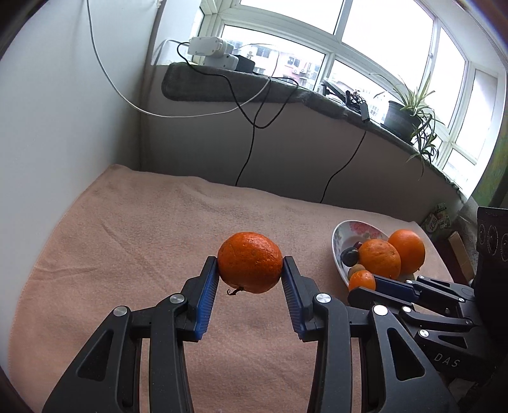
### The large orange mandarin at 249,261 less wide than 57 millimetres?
Yes

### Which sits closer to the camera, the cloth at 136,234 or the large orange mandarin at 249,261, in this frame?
The large orange mandarin

